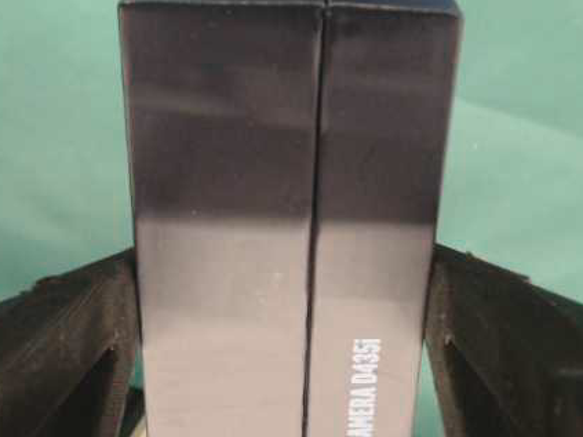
does the camera sit more than 10 cm from the spot at pixel (432, 237)
Yes or no?
Answer: yes
What distance is the spot at pixel (37, 321) from the camera at in cm?
Answer: 11.0 cm
I'm trying to figure out if the spot at pixel (197, 102) or the spot at pixel (568, 59) is closer to the camera. Which?
Answer: the spot at pixel (197, 102)
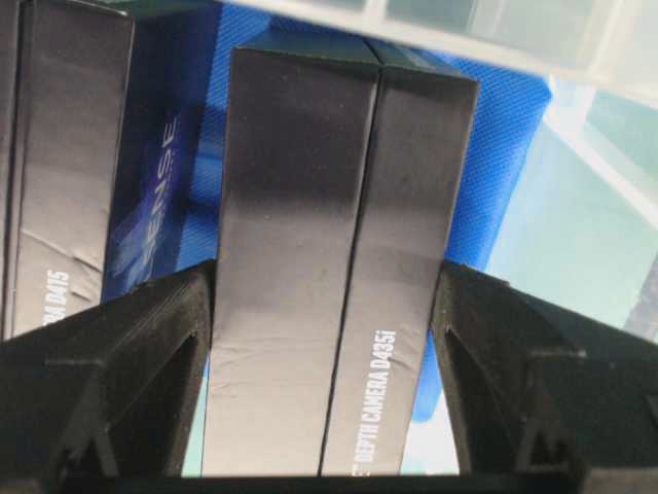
does the camera sit more than 10 cm from the spot at pixel (222, 314)
Yes or no?
Answer: yes
What distance is the spot at pixel (394, 103) from the camera at in cm?
Answer: 12.5 cm
I'm trying to figure out if the spot at pixel (574, 117) or the spot at pixel (133, 31) is closer to the camera. Which?
Answer: the spot at pixel (133, 31)
